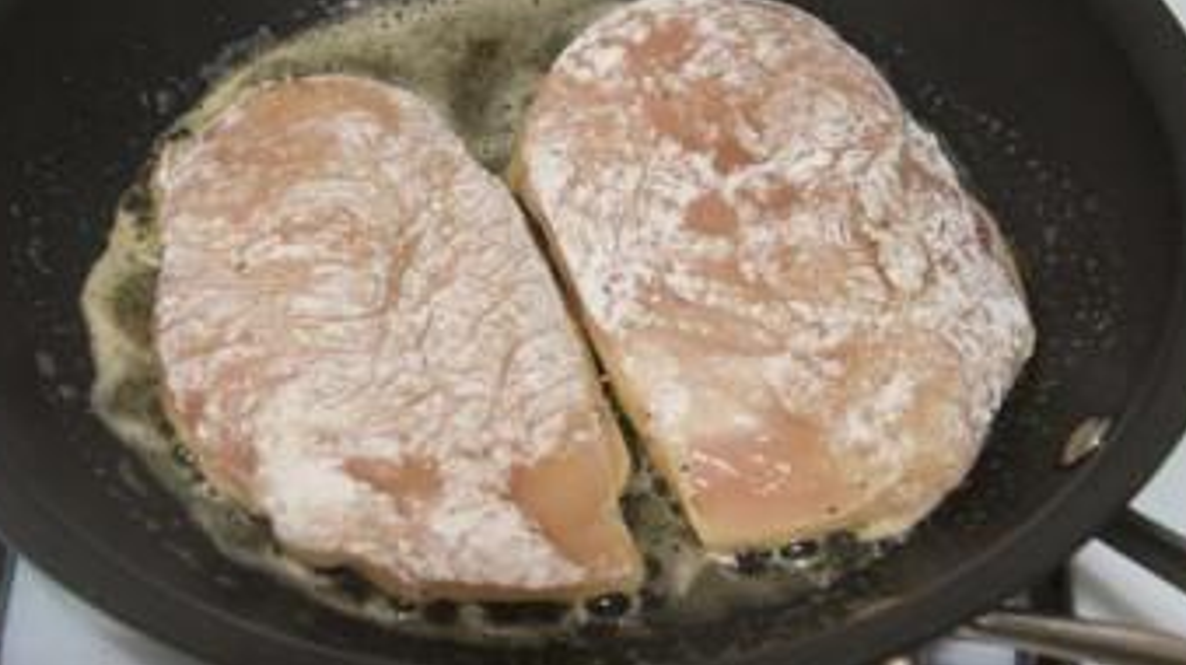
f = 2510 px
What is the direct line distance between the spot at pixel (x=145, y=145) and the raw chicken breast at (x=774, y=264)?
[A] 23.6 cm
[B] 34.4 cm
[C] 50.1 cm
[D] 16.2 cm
[D]

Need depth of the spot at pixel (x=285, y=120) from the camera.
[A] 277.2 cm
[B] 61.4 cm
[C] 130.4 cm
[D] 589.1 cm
[B]

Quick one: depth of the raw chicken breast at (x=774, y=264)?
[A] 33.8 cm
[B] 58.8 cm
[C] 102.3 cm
[B]

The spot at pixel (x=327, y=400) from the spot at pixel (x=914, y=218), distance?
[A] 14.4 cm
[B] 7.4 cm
[A]

